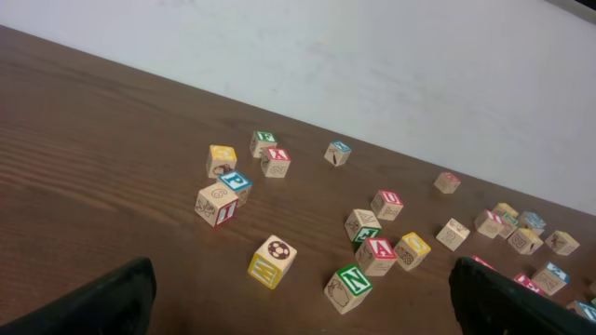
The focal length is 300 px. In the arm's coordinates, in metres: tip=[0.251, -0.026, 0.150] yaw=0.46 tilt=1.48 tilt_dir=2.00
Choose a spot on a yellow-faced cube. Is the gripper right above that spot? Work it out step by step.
Yellow-faced cube: at (222, 159)
Going straight down, the gripper lands: below the image
Gap right in the image ~ -0.052 m
Gap up in the image ~ 0.252 m
Image right, in the arm's axes = (cos(yaw), sin(yaw)) = (cos(0.46), sin(0.46)) = (0.896, 0.444)
Image up, in the arm's axes = (-sin(yaw), cos(yaw)) = (-0.444, 0.896)
Move = gap right * image right + gap up * image up = -0.052 * (0.896, 0.444) + 0.252 * (-0.444, 0.896) = (-0.158, 0.203) m
New position = tip + move = (0.251, -0.026) + (-0.158, 0.203) = (0.093, 0.177) m
Distance to move = sqrt((-0.158)**2 + 0.203**2) = 0.257 m
Lined up (within 0.02 m)? 0.257 >= 0.02, so no
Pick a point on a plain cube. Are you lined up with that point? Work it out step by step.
Plain cube: at (216, 204)
Going straight down, the gripper lands: below the image
Gap right in the image ~ -0.040 m
Gap up in the image ~ 0.172 m
Image right, in the arm's axes = (cos(yaw), sin(yaw)) = (cos(0.46), sin(0.46)) = (0.896, 0.444)
Image up, in the arm's axes = (-sin(yaw), cos(yaw)) = (-0.444, 0.896)
Move = gap right * image right + gap up * image up = -0.040 * (0.896, 0.444) + 0.172 * (-0.444, 0.896) = (-0.112, 0.136) m
New position = tip + move = (0.251, -0.026) + (-0.112, 0.136) = (0.139, 0.110) m
Distance to move = sqrt((-0.112)**2 + 0.136**2) = 0.176 m
Lined up (within 0.02 m)? 0.176 >= 0.02, so no
